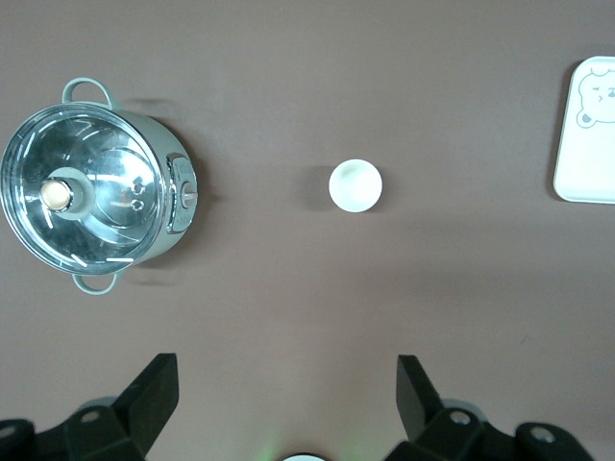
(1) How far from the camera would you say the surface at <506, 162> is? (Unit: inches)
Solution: 23.9 inches
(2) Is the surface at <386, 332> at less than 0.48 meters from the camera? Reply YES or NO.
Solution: NO
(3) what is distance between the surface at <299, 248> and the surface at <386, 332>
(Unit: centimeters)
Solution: 21.9 centimeters
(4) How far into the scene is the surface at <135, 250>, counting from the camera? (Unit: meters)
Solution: 0.534 meters
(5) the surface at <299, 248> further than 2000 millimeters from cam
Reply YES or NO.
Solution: NO
